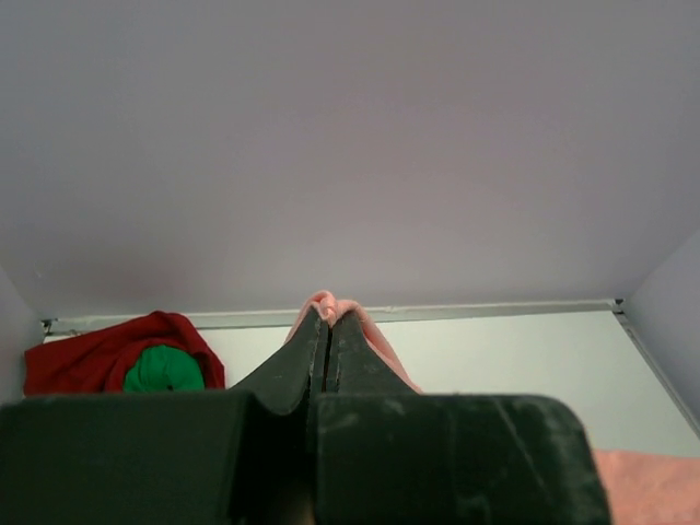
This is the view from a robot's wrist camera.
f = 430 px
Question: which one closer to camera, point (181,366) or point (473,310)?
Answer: point (181,366)

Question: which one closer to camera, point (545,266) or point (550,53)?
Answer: point (550,53)

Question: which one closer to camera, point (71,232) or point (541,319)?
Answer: point (71,232)

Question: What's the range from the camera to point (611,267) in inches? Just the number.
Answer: 33.9

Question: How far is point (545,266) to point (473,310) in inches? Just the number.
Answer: 6.4

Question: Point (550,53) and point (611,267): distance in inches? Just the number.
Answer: 20.8

